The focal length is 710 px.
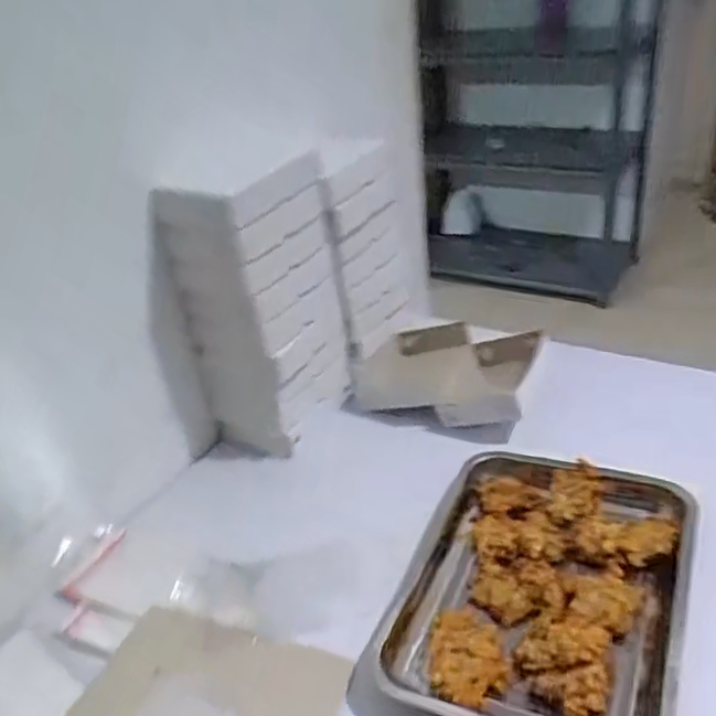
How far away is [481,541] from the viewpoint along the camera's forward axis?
2.555ft

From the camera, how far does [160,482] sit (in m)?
0.96

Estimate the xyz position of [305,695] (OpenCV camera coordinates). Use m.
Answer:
(-0.049, 0.314, 0.659)

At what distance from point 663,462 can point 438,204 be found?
169.2 cm

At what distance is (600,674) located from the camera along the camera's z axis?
618 millimetres

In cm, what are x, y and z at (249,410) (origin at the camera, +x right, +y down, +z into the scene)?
(-13.9, 6.8, 91.5)

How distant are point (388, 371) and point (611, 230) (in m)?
1.76

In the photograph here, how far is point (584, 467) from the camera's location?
808 mm

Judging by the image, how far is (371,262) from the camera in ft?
3.19

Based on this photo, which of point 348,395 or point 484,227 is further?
point 484,227

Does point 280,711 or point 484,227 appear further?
point 484,227

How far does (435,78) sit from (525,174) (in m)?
0.44

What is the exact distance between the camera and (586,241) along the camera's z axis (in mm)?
2661

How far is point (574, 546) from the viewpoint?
758 millimetres

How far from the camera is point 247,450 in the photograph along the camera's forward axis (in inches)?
37.50

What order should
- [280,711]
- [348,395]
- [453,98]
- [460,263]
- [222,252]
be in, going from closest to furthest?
1. [280,711]
2. [222,252]
3. [348,395]
4. [453,98]
5. [460,263]

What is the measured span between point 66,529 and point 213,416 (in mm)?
222

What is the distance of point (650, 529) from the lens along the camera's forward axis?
747mm

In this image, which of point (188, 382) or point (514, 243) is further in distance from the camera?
point (514, 243)

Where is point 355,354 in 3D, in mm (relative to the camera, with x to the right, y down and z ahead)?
(-3, -5, 1018)

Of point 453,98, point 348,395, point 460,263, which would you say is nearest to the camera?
point 348,395

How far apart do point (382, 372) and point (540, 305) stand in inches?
66.60

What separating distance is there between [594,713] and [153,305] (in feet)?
2.10
